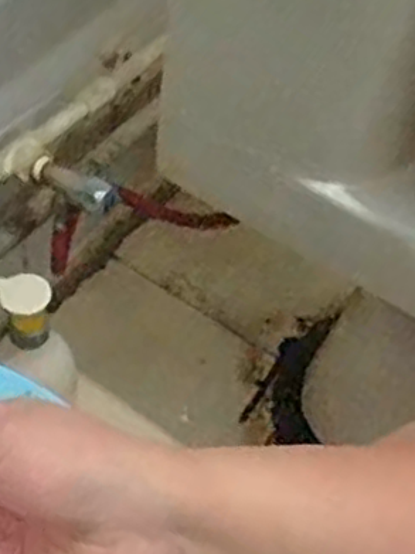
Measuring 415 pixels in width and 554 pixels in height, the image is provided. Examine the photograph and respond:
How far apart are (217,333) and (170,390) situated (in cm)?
8.6

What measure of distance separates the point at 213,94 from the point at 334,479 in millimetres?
368

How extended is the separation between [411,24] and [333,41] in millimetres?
53

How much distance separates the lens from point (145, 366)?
1.042 m

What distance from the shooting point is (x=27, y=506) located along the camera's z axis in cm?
32.3

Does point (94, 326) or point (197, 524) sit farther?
point (94, 326)

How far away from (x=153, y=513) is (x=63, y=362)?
1.836 feet

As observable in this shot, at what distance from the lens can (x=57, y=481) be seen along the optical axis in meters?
0.321

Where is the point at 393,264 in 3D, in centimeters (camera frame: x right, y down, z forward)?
(13.1, -1.0, 64.4)

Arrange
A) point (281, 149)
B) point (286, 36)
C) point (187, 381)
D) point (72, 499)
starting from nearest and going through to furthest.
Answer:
1. point (72, 499)
2. point (286, 36)
3. point (281, 149)
4. point (187, 381)

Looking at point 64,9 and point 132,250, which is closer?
point 64,9

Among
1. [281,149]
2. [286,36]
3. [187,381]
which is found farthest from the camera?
[187,381]

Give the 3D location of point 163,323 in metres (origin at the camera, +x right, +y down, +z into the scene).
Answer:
(-0.053, 0.055, 1.061)

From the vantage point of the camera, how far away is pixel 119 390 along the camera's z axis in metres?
1.030

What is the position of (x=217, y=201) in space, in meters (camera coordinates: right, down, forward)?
(0.008, -0.059, 0.695)

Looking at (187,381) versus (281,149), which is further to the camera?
(187,381)

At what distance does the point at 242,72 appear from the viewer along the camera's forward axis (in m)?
0.617

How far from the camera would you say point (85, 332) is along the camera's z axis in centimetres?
104.3

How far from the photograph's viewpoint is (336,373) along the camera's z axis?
3.110ft

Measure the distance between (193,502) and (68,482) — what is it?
0.151 feet

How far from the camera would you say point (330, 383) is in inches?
37.61

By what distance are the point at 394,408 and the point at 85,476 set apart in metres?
0.669

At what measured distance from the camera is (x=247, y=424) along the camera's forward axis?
0.985 m
